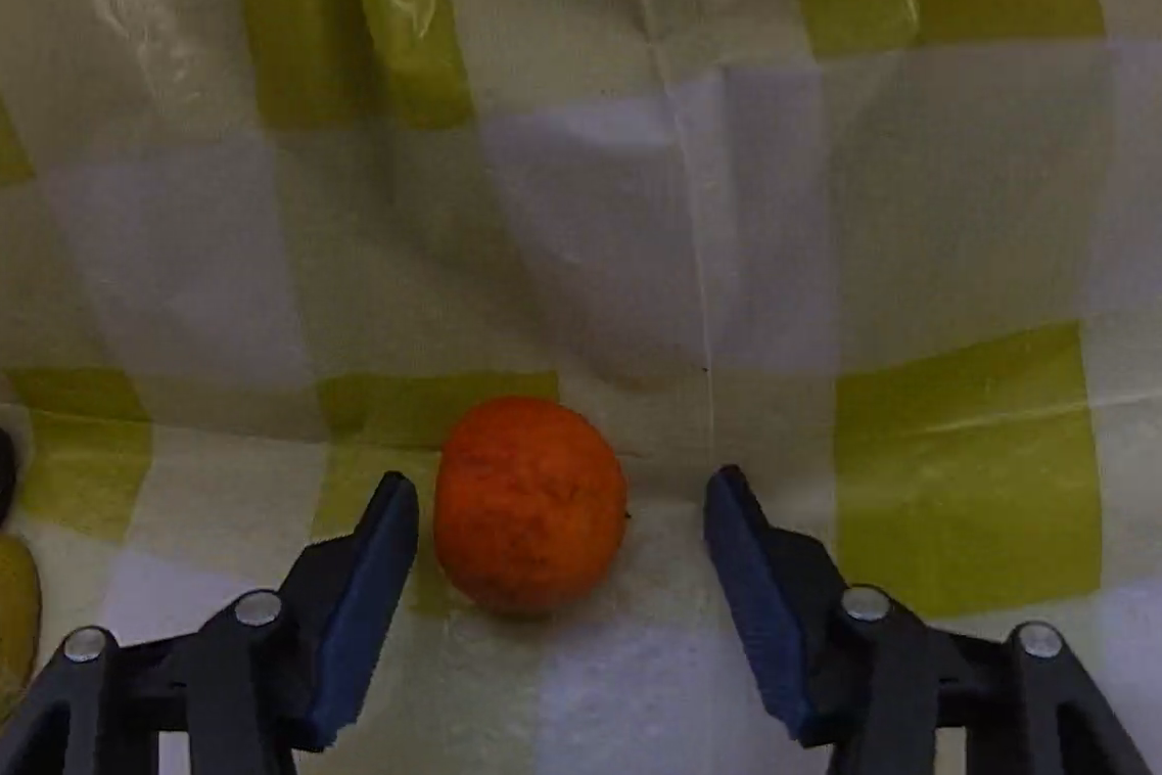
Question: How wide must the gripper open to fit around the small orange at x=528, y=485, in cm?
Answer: Approximately 3.3 centimetres.

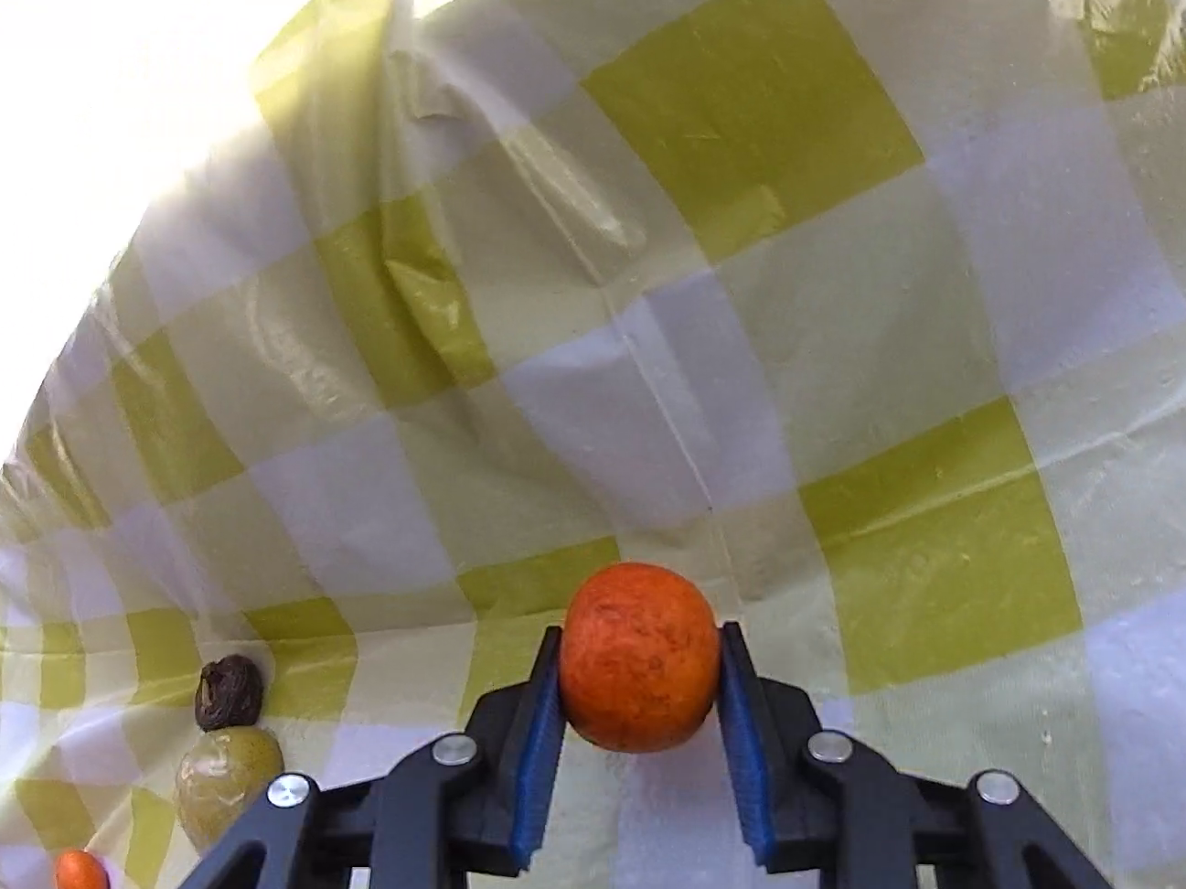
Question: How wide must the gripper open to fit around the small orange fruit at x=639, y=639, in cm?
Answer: Approximately 2.9 centimetres.

